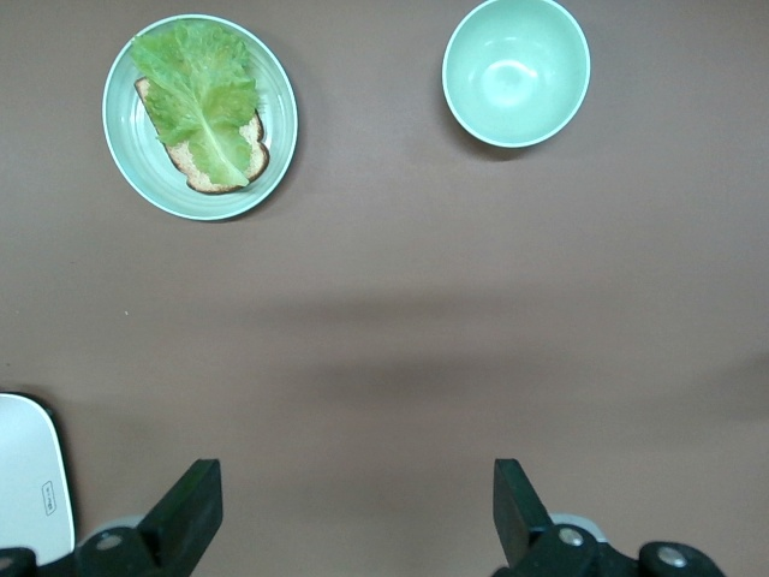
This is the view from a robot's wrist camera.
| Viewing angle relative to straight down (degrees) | 10 |
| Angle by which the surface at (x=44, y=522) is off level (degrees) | 88 |
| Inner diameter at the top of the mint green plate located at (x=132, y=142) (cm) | 19.0 |
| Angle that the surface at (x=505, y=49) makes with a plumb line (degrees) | 68 |
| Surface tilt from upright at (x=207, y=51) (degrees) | 78 |
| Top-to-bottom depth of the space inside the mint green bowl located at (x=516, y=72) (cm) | 4.1 |
